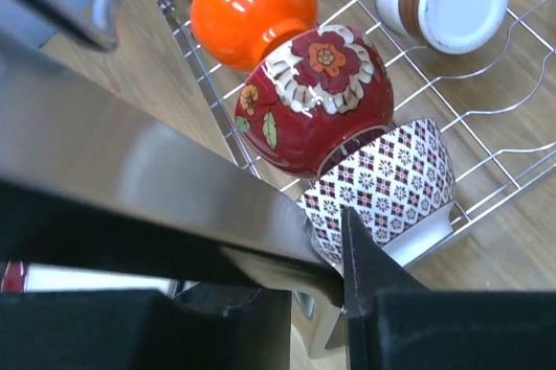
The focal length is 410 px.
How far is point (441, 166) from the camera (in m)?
0.229
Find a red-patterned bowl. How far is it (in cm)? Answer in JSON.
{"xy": [317, 99], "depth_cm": 23.8}
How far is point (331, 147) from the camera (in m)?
0.244
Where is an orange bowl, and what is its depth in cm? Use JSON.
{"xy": [254, 2], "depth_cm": 30.5}
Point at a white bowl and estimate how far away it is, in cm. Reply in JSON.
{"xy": [396, 182], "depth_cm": 21.3}
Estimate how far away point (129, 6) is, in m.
0.556
